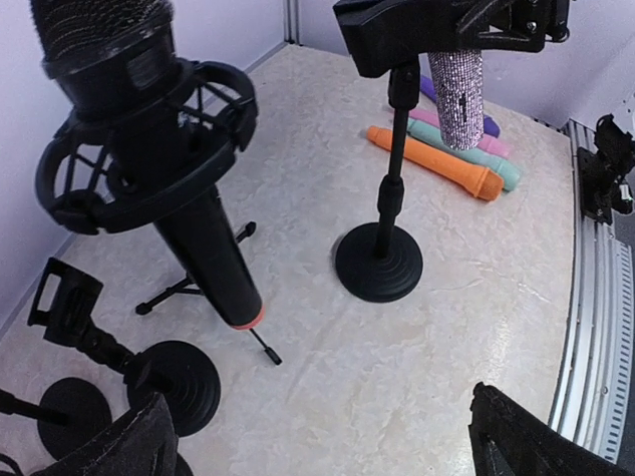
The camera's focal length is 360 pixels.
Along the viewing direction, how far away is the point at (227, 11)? 60.7 cm.
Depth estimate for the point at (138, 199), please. 10.2 cm.
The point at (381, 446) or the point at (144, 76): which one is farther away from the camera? The point at (381, 446).
